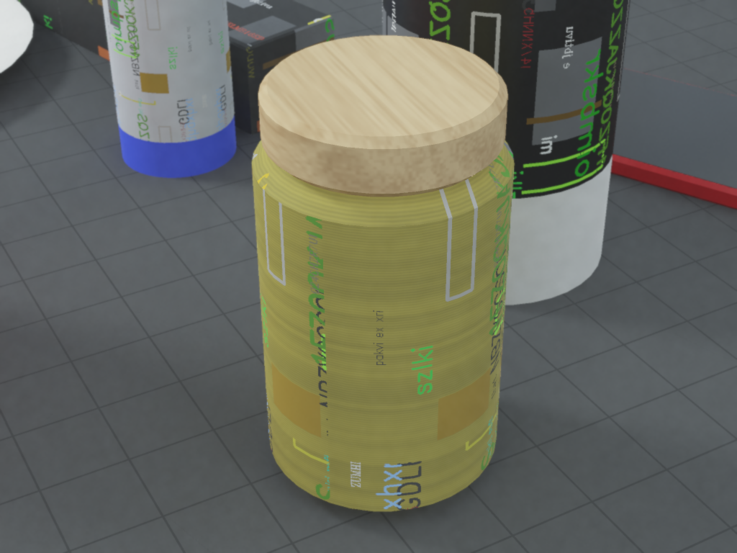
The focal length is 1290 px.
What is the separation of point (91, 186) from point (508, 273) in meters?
0.168

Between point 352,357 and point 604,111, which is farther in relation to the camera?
point 604,111

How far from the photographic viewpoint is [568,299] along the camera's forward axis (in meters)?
0.420

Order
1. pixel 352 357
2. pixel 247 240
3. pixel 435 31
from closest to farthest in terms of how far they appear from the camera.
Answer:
pixel 352 357, pixel 435 31, pixel 247 240

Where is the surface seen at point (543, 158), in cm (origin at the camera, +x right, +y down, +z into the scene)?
(5.3, -3.6, 38.9)

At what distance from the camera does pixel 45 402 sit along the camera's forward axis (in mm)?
378

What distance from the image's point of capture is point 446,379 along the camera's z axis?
313 mm

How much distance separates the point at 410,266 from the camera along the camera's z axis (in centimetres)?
29.0

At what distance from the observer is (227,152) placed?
497 millimetres

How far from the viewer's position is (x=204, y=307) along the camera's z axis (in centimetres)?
41.8

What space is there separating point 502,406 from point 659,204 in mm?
133

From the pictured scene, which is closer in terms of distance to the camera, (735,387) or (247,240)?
(735,387)

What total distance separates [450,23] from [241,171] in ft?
0.482

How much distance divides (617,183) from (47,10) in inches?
11.16

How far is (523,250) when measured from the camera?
1.334 feet

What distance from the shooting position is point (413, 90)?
29.5 centimetres

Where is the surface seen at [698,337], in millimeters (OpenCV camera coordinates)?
(103, 19, 403)

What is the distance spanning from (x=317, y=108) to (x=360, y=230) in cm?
2.9

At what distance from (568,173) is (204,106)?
15.0 centimetres

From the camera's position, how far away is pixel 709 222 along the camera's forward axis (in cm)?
46.0

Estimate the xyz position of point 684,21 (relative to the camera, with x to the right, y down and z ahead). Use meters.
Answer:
(0.150, -0.121, 0.610)

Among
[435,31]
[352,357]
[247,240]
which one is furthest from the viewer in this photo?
[247,240]
